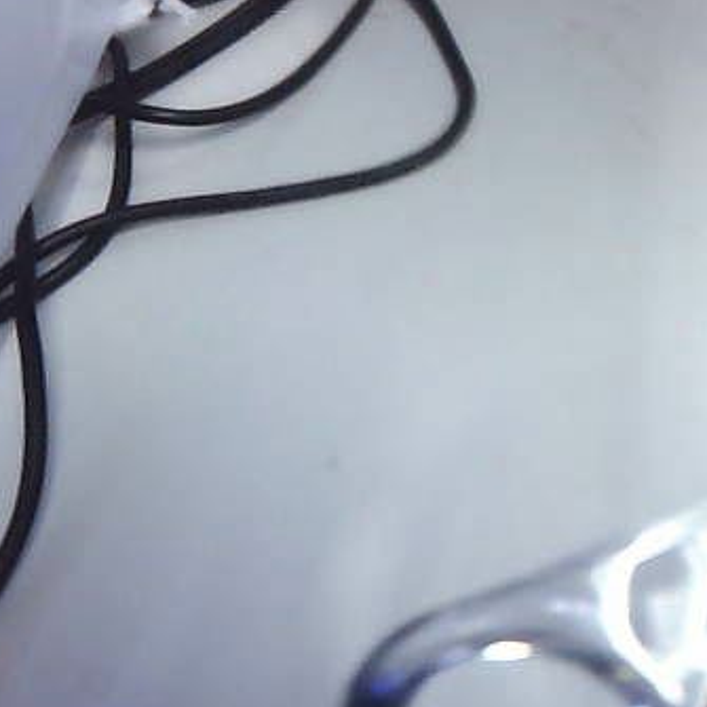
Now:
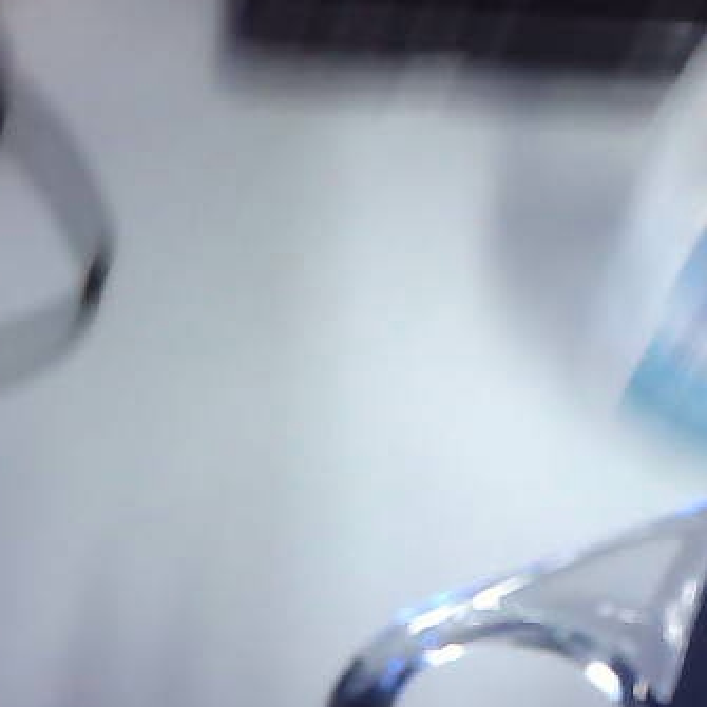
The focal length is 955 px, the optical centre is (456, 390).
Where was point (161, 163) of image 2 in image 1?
[532, 7]
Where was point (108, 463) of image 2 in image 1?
[472, 276]
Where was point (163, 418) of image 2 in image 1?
[525, 239]
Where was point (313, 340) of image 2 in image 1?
[680, 172]
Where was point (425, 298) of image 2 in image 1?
out of view
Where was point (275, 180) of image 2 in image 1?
[646, 19]
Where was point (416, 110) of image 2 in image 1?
out of view
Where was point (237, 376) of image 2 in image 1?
[600, 203]
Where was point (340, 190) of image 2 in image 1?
out of view
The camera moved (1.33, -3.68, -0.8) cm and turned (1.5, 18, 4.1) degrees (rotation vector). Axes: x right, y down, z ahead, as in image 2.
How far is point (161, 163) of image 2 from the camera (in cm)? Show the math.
In image 1: (532, 7)
Lens distortion: small
With the camera's turn undone = (532, 7) rotated by (-1.5, -18, -4.1) degrees = (201, 32)
Shift in y = 32 − 163 = -131 px
Pixels from centre = 32 − 390 = -358 px
Depth = (focal length × move down − pixels from centre × move ahead) ÷ shift = (955 × (-3.68) − (-358) × (-0.8)) ÷ (-131) = (-3514.4 − 286.4) ÷ (-131) = -3800.8 ÷ (-131) = 29.0 cm
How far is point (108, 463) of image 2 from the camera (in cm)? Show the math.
In image 1: (472, 276)
Lens distortion: small
With the camera's turn undone = (472, 276) rotated by (-1.5, -18, -4.1) degrees = (156, 307)
Shift in y = 307 − 463 = -156 px
Pixels from centre = 307 − 390 = -83 px
Depth = (focal length × move down − pixels from centre × move ahead) ÷ shift = (955 × (-3.68) − (-83) × (-0.8)) ÷ (-156) = (-3514.4 − 66.4) ÷ (-156) = -3580.8 ÷ (-156) = 23.0 cm
